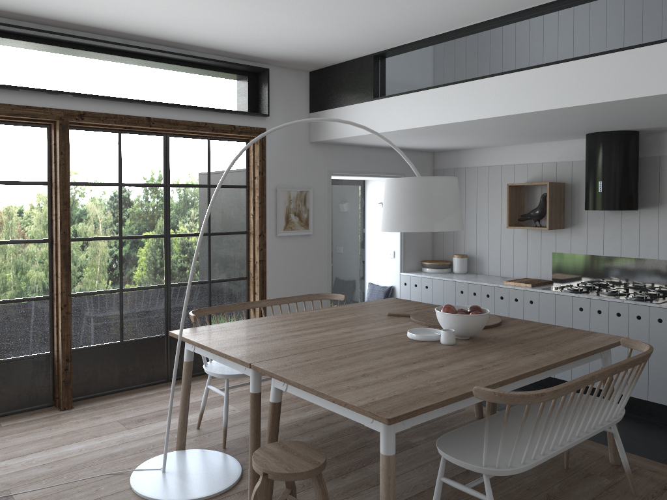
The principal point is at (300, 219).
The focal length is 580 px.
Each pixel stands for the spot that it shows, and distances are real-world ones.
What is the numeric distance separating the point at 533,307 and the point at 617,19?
8.92 feet

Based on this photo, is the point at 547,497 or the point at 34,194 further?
the point at 34,194

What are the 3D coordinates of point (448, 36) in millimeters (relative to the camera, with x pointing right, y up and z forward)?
(1137, 1406, 4434)

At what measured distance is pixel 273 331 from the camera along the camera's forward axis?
3.59 m

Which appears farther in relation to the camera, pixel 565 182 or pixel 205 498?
pixel 565 182

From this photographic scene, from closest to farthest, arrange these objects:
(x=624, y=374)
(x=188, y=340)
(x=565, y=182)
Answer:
1. (x=624, y=374)
2. (x=188, y=340)
3. (x=565, y=182)

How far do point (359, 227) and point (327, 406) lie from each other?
4.57m

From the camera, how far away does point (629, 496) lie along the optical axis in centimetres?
302

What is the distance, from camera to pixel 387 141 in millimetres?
3185

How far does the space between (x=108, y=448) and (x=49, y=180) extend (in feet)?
6.59

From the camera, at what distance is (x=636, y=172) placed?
4.90m

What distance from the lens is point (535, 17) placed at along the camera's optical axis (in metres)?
3.89

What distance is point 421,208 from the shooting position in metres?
2.99

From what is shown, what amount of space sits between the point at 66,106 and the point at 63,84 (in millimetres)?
220

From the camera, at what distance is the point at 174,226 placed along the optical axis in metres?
5.00

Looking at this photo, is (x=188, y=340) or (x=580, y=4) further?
(x=580, y=4)

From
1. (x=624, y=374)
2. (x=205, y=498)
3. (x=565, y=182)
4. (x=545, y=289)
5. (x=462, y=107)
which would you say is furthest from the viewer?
(x=565, y=182)

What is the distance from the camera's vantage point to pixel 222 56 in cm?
508

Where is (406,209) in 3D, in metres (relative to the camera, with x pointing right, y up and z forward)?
(0.55, 0.05, 3.02)

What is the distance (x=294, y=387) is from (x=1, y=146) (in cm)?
289

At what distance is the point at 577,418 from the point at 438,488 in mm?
700

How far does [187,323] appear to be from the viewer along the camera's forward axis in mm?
5088

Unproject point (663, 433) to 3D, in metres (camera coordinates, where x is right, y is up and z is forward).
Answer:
(2.64, -1.56, 4.18)
